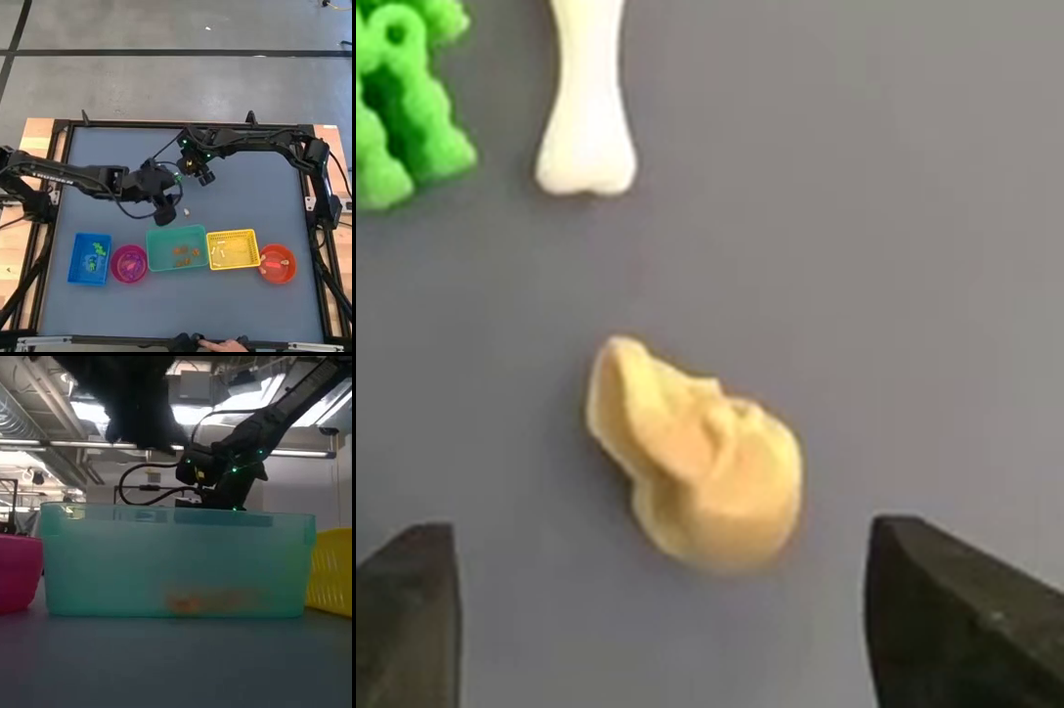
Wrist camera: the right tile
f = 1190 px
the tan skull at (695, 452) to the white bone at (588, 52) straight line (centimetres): 3.8
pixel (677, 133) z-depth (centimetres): 12.0
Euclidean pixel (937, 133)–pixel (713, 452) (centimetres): 4.6
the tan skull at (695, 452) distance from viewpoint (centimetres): 11.1
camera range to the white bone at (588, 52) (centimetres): 10.9
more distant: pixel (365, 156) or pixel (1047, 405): pixel (1047, 405)
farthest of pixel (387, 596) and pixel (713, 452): pixel (713, 452)
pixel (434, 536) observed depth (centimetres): 9.6
